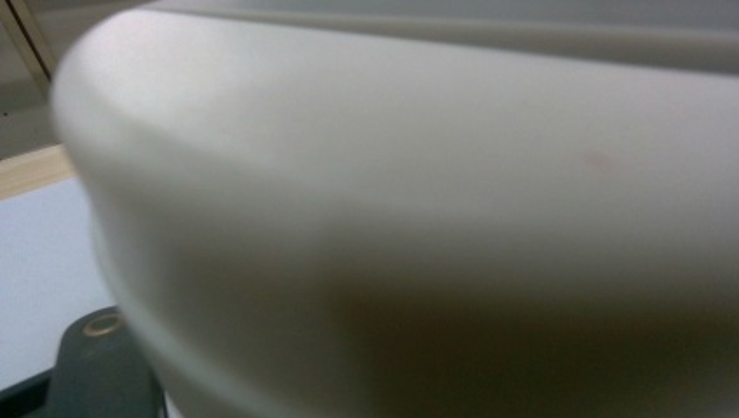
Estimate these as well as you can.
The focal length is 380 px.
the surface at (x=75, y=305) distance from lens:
14.9 cm.
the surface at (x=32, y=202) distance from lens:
19.9 cm.
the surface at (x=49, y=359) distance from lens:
13.2 cm.
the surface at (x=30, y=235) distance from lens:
18.0 cm.
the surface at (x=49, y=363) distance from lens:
13.1 cm.
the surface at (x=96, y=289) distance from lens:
15.5 cm.
